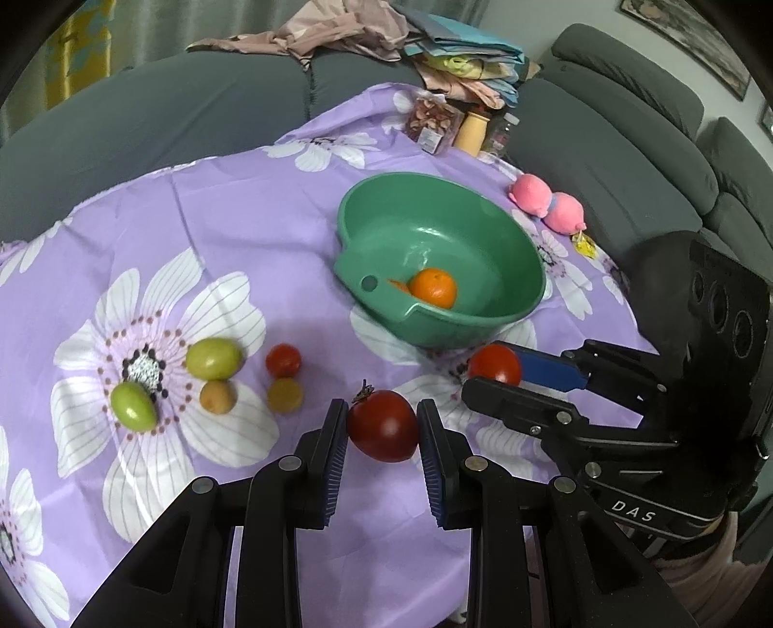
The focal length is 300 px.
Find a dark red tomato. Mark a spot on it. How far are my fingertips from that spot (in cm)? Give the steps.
Where the fingertips would meet: pixel (384, 408), depth ≈ 13.1 cm
Dark red tomato: pixel (283, 361), depth ≈ 21.3 cm
Ahead = object depth − fingertip depth = 21.3 − 13.1 = 8.2 cm
Right of the fingertips ≈ -7.6 cm
Down from the fingertips ≈ -1.2 cm
Straight-line distance = √(ahead² + right² + down²) = √(8.2² + (-7.6)² + (-1.2)²) = 11.2 cm
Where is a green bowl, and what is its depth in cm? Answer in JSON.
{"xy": [401, 223], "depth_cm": 33.5}
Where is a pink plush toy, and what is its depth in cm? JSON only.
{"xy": [565, 217], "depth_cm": 50.2}
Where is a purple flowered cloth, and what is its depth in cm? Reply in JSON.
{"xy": [178, 256], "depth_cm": 24.0}
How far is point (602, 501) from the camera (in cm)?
6.9
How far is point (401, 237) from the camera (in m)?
0.34
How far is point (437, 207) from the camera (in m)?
0.33
